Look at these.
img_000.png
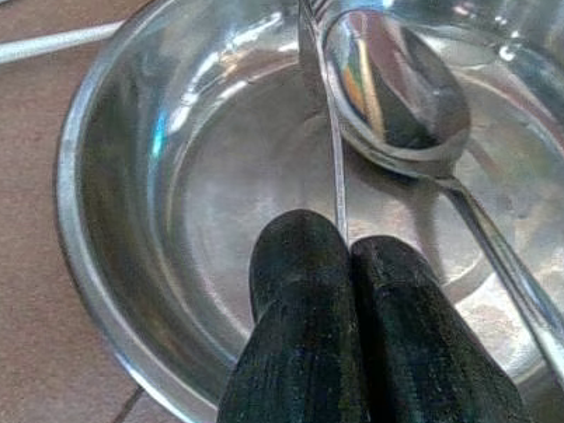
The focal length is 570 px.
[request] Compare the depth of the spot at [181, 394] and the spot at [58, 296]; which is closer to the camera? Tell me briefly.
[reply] The spot at [181, 394].
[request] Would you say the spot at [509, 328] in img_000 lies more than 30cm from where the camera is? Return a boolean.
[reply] False
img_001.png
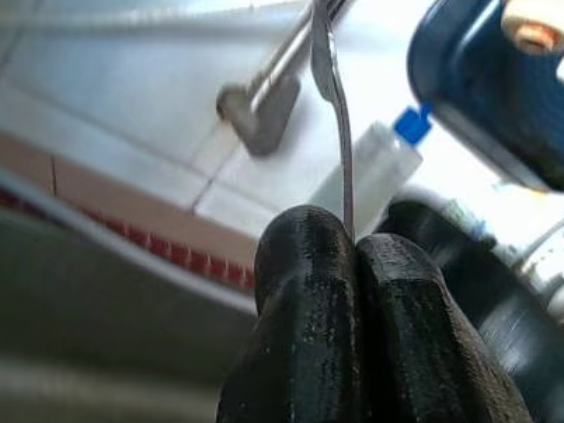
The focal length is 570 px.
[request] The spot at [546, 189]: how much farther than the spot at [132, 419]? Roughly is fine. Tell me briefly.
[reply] Roughly 11cm.
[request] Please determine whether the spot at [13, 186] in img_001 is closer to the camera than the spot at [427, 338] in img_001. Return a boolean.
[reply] False
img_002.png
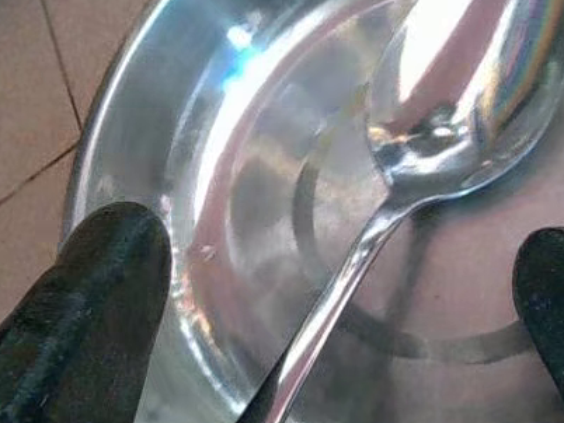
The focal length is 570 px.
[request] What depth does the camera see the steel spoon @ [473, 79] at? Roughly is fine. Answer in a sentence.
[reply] Its depth is about 11cm.
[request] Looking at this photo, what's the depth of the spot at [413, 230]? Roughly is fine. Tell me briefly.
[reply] Maybe 13cm.
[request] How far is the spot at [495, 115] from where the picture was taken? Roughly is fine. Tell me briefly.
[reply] About 11cm.
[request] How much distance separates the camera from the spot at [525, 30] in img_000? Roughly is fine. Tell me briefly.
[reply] Around 18cm.
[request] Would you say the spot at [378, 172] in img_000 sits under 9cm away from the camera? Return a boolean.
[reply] False
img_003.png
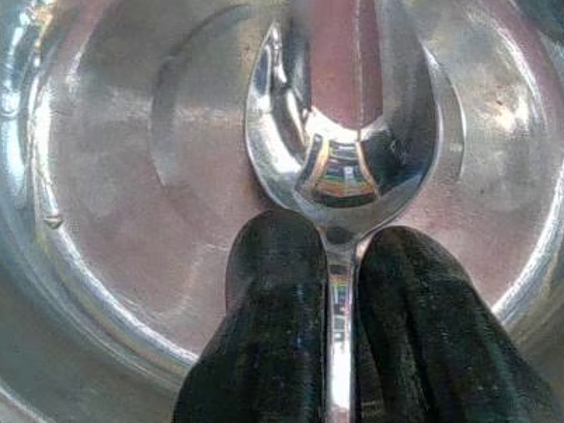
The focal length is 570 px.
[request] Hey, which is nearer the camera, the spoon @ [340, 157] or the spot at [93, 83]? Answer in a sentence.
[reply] It's the spoon @ [340, 157].
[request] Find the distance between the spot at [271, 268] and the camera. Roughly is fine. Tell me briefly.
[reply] Estimated at 8cm.
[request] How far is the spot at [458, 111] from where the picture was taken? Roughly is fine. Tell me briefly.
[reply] Estimated at 14cm.
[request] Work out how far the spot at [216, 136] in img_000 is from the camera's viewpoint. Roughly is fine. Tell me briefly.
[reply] About 17cm from the camera.
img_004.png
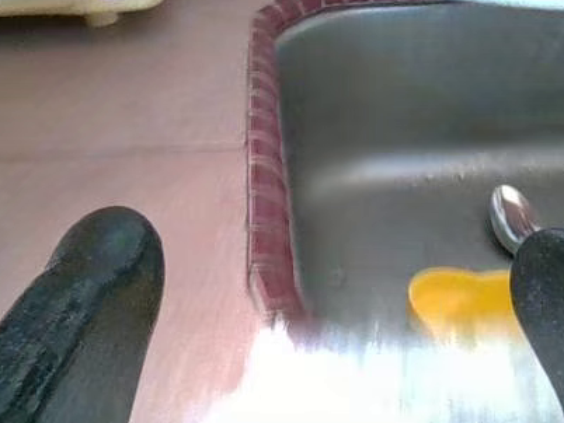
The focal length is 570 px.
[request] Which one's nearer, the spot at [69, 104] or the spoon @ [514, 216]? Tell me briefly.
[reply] The spot at [69, 104], I think.
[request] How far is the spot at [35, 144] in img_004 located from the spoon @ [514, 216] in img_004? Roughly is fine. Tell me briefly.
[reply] Just about 33cm.
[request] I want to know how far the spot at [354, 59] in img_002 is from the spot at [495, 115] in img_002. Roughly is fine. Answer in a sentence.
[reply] I get 5cm.
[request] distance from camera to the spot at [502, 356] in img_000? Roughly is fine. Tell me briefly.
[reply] Roughly 14cm.
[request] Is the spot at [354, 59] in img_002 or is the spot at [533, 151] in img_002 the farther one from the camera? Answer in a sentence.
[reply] The spot at [354, 59] in img_002 is further.
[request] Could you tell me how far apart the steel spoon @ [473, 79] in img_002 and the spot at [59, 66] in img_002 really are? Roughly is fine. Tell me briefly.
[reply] ~15cm
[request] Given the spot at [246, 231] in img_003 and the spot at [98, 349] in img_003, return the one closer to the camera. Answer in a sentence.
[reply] It's the spot at [246, 231] in img_003.
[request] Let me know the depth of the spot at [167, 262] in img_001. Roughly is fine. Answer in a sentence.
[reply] I'd estimate 45cm.
